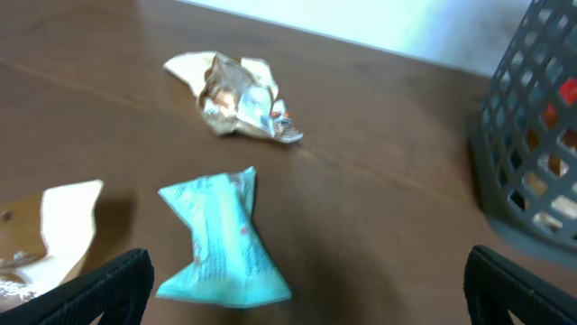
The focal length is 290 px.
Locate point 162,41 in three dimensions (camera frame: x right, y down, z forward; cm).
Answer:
(-21.5, -20.4, 48.8)

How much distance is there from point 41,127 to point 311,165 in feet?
0.983

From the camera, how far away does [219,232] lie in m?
0.211

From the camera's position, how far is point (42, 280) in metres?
0.178

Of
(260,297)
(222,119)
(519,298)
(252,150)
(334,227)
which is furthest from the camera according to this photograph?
(252,150)

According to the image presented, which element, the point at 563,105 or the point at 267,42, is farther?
the point at 267,42

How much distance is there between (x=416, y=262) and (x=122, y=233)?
25.4 centimetres

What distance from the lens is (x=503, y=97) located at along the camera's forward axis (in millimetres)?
304

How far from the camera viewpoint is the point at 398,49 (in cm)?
56.6

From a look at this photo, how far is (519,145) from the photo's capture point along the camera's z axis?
250 mm

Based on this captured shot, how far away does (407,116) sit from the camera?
41.5 cm

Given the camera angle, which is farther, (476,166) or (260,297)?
(476,166)

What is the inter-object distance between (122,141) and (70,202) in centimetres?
12.4

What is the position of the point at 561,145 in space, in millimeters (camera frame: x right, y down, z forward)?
(192, -12, 206)

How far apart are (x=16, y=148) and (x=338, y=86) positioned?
15.75 inches

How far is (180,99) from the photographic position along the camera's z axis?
15.02 inches

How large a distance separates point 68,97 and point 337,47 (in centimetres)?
43.4

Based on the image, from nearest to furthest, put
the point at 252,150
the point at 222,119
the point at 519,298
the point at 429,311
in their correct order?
1. the point at 519,298
2. the point at 429,311
3. the point at 222,119
4. the point at 252,150

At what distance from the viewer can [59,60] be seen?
414mm

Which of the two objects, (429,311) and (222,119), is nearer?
(429,311)

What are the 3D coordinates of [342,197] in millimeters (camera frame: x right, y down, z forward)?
(53, 35, 300)

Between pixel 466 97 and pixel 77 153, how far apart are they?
1.794 feet

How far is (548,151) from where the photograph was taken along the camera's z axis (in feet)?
0.708
